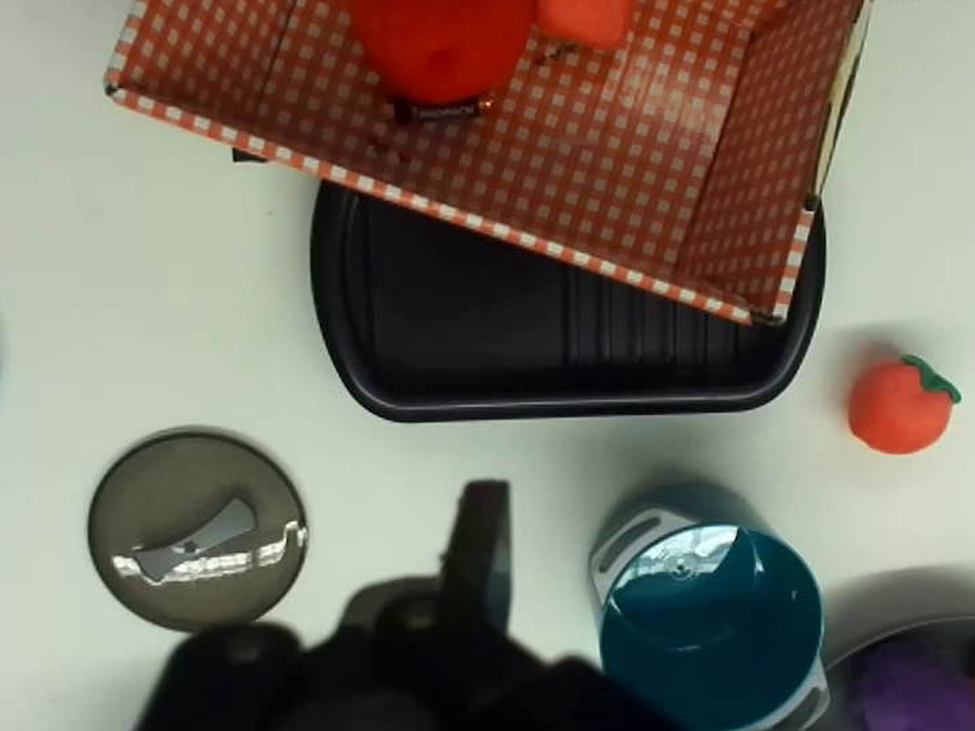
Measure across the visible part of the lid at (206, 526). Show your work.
True size ≈ 11.3 cm
Opposite edges: (89, 546), (302, 511)
Apparent size = √((302 - 89)² + (546 - 511)²) = 216 px
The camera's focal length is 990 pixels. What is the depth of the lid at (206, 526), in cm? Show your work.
Depth = focal length × true size / apparent size = 990 × 11.3 / 216 = 51.8 cm
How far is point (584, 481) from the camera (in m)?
0.553
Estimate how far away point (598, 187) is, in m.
0.491
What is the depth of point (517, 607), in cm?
56.7
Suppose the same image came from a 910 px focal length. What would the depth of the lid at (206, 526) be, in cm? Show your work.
Depth = focal length × true size / apparent size = 910 × 11.3 / 216 = 47.6 cm
